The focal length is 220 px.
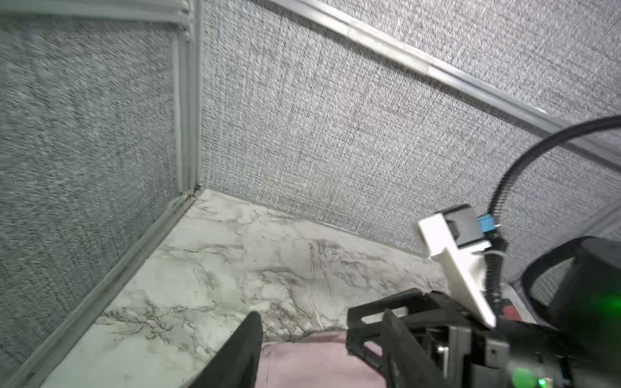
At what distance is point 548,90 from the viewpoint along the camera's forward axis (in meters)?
0.502

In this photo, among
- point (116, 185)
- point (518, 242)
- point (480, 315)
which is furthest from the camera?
point (518, 242)

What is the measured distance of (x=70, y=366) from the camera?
0.297 meters

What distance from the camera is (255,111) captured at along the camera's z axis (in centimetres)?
55.7

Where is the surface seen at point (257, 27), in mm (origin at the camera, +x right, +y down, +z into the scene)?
(-131, -341, 460)

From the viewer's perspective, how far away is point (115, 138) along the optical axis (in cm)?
37.7

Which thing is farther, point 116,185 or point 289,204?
point 289,204

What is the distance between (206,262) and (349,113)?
46.8 centimetres

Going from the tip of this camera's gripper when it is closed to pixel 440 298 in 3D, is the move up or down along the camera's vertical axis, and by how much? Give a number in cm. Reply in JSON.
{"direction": "down", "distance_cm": 3.1}

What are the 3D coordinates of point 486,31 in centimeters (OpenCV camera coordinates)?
(34.6, -32.3, 44.8)

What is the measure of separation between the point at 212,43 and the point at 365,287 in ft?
2.133

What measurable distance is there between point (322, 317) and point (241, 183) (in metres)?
0.425

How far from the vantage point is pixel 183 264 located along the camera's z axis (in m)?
0.447

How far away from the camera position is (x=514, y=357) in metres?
0.159

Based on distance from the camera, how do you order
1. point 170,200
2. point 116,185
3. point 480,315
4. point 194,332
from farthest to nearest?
point 170,200 → point 116,185 → point 194,332 → point 480,315

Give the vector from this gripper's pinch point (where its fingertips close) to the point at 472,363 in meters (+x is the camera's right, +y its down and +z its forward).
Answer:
(0.107, 0.056, 0.056)

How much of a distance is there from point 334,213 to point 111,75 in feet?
1.906

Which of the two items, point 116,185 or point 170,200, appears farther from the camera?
point 170,200

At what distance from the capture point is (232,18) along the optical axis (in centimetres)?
45.4

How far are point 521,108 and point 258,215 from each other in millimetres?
701

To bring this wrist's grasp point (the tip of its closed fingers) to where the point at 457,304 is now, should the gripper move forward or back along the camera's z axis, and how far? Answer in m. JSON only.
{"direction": "forward", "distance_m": 0.080}

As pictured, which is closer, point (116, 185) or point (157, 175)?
point (116, 185)

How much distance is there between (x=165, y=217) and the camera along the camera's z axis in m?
0.542

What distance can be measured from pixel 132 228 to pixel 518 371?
644 millimetres

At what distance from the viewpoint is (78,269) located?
1.223 ft

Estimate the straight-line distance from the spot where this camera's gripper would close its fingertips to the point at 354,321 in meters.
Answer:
0.134

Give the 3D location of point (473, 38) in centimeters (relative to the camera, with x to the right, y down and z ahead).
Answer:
(32.6, -31.7, 45.6)
